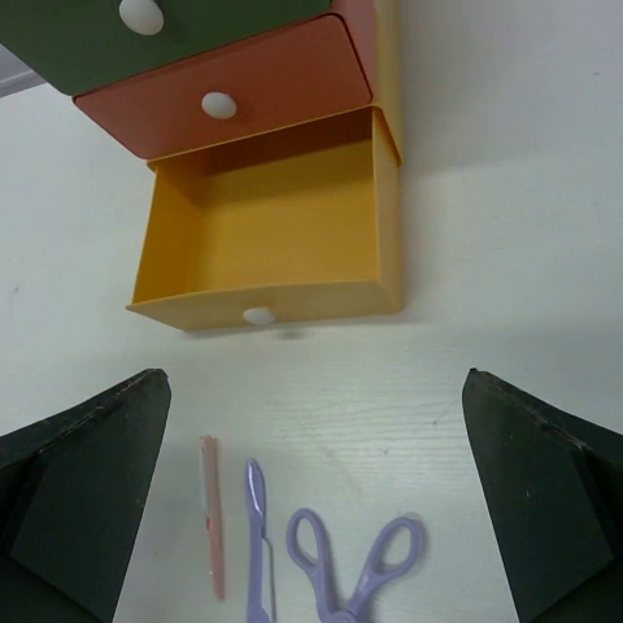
left or right for the green top drawer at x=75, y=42
Format: JSON
Answer: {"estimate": "left"}
What's the remaining forward stroke to the green top drawer in cm? Roughly is fine. Format: JSON
Answer: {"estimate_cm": 22}
